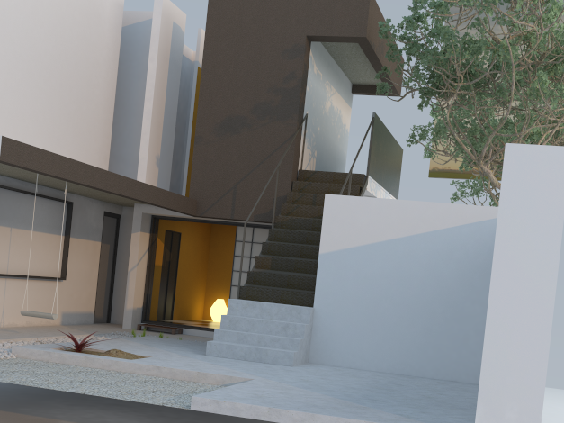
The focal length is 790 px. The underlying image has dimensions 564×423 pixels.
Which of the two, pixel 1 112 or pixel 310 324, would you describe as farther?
pixel 1 112

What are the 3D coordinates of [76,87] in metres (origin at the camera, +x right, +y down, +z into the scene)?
(-3.32, -1.97, 13.44)

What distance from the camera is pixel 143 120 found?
14249 mm

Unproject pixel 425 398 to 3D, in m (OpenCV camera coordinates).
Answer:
(1.46, 1.89, 7.84)

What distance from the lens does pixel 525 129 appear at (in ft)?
37.6

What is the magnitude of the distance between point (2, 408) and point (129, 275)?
16.4 feet

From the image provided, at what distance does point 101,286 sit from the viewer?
14582 mm

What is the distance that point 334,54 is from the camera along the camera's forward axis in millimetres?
14645

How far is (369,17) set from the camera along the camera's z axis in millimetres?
13004

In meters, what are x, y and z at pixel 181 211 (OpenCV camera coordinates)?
(-1.60, 0.01, 12.87)

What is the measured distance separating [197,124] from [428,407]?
7.68 metres

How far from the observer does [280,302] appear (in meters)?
10.8

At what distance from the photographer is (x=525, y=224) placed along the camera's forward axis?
5916mm

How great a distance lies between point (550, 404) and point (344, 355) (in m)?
6.26

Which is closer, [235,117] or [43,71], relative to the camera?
[43,71]

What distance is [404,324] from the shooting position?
10.1 metres

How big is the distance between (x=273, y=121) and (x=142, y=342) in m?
4.34

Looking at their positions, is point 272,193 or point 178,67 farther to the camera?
point 178,67

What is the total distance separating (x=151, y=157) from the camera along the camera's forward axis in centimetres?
1429

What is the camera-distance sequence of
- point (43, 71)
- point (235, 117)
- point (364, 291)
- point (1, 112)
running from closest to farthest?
point (364, 291) < point (1, 112) < point (43, 71) < point (235, 117)

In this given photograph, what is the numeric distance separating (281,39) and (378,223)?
437 cm

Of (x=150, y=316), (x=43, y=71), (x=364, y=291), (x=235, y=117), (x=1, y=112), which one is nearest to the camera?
(x=364, y=291)

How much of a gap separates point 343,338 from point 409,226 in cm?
170
